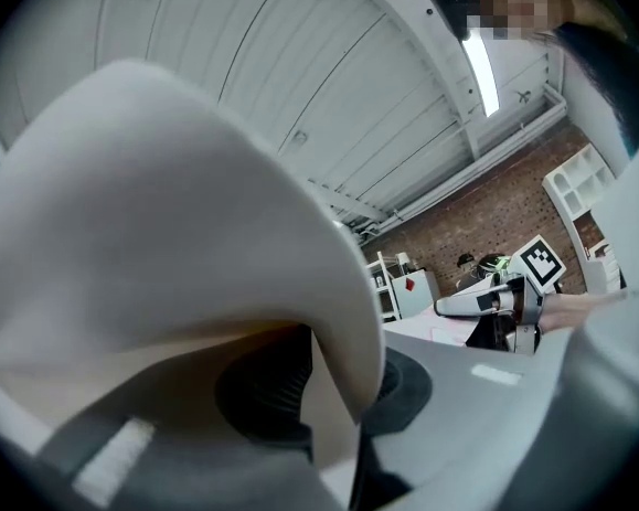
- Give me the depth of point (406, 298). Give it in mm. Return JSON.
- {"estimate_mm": 2222}
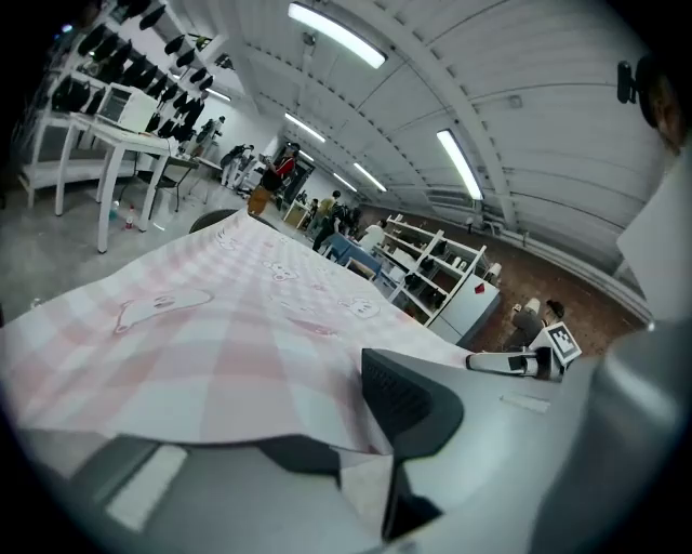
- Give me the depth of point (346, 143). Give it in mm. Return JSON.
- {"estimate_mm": 3641}
